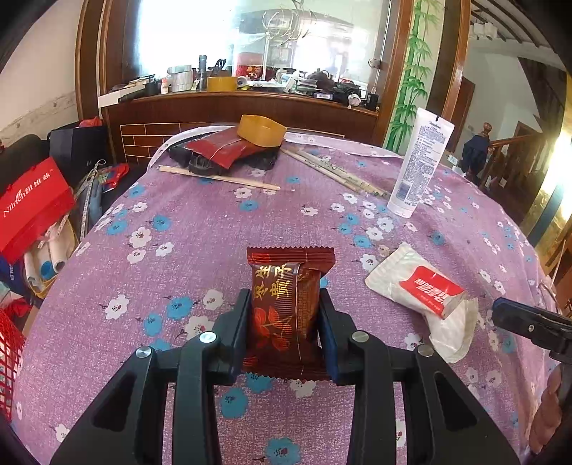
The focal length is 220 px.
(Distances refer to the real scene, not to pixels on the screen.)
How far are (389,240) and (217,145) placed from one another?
0.854 ft

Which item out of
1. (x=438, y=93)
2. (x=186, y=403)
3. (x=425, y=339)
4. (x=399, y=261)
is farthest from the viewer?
(x=438, y=93)

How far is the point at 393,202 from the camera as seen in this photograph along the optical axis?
0.29 m

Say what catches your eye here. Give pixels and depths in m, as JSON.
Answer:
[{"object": "dark red snack wrapper", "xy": [286, 307], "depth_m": 0.095}, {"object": "purple flowered cloth", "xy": [200, 229], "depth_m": 0.220}]

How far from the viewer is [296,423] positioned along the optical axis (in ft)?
0.34

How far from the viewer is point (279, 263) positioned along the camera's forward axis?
119 millimetres

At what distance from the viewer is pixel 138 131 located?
70.2 cm

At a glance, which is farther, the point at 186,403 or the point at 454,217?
the point at 454,217

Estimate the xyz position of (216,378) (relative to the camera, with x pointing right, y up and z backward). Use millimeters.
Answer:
(-24, -51, -65)

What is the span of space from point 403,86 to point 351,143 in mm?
515

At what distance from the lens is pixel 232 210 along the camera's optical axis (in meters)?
0.25

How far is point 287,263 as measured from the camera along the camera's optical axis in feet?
0.37

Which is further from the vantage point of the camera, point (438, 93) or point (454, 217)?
point (438, 93)

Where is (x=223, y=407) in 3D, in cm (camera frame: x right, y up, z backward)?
(-3.9, -10.7, -10.5)

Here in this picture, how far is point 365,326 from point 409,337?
0.04 meters

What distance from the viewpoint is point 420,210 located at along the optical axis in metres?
0.31

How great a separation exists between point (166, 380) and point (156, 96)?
0.90m

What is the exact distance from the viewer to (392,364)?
0.06 metres
